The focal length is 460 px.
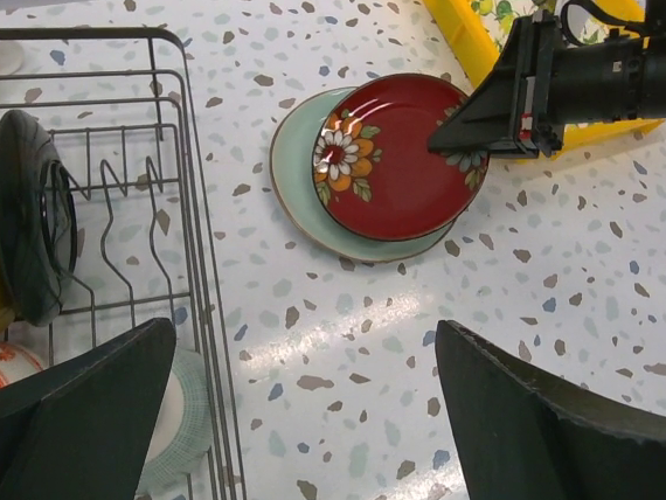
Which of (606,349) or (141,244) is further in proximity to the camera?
(606,349)

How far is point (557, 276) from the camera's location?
47.1 centimetres

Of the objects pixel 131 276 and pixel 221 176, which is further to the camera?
pixel 221 176

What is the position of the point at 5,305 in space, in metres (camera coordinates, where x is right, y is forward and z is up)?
(-0.208, 0.284, -0.035)

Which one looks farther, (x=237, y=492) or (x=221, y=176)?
(x=221, y=176)

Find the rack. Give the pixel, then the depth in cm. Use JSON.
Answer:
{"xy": [123, 238], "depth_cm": 40.2}

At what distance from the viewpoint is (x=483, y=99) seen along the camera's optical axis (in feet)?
1.24

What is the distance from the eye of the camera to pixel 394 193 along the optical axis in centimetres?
42.6

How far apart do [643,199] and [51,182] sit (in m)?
0.60

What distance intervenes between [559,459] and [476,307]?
1.259ft

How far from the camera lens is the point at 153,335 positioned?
0.13 metres

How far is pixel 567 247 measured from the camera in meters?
0.49

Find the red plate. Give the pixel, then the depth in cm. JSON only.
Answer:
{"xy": [397, 155], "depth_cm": 43.0}

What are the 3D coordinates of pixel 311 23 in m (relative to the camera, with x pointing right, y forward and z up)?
(-0.026, 0.541, 0.269)

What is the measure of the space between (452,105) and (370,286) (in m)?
0.18

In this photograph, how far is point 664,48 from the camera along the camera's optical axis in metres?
0.29

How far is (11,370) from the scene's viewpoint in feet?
0.97

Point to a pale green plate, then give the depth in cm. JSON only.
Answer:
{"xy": [295, 189], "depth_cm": 43.2}

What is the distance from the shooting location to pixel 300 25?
53.8cm

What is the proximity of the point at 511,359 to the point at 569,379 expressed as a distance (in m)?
0.38
